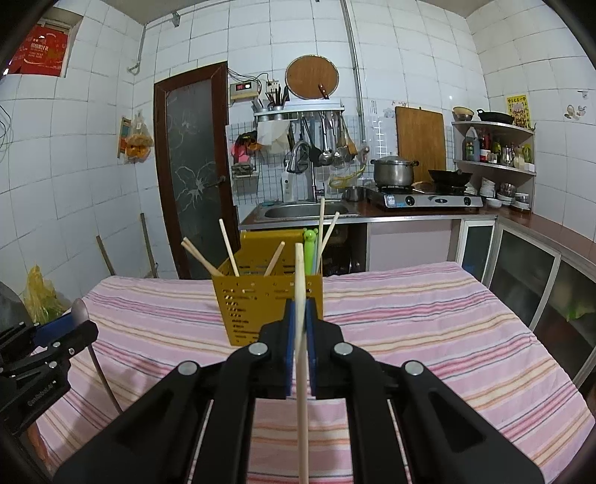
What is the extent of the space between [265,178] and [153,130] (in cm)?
103.9

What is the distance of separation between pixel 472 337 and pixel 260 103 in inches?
63.53

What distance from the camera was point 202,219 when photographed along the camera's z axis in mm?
1679

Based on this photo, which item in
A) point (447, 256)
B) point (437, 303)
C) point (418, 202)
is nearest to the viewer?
point (437, 303)

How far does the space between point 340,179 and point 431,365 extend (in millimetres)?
1375

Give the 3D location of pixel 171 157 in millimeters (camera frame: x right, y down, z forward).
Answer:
(-995, -681, 1498)

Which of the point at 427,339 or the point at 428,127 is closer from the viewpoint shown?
the point at 427,339

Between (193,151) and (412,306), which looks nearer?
(412,306)

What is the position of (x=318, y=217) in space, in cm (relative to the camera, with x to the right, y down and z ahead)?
(9.2, -12.7, 107.6)

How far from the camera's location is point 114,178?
49.57 inches

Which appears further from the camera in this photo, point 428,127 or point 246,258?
point 428,127

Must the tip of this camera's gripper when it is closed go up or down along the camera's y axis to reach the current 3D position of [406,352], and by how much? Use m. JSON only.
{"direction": "down", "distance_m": 0.121}

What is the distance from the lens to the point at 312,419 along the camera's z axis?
0.677ft

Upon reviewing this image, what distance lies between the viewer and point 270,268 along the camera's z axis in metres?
0.284

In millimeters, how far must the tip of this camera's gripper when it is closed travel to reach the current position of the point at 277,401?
191

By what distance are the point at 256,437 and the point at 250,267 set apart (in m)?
0.258

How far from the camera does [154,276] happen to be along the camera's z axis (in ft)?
5.708

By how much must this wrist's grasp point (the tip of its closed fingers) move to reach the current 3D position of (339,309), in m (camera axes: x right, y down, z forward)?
(0.073, 0.083, 0.275)

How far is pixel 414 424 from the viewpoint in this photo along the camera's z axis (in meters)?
0.043

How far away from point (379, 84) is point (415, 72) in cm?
37.6

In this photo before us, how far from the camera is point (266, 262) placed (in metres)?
0.366

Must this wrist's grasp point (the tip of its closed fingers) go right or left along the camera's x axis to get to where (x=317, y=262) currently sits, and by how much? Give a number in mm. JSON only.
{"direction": "right", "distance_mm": 25}

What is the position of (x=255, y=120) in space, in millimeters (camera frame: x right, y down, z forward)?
(-294, -849, 1382)

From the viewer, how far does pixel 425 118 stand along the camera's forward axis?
4.420ft

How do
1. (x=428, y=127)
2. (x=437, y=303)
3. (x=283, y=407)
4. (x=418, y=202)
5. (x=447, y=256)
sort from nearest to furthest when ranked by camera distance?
(x=283, y=407) < (x=437, y=303) < (x=418, y=202) < (x=447, y=256) < (x=428, y=127)

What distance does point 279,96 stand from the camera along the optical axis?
51.43 inches

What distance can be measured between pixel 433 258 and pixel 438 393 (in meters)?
1.367
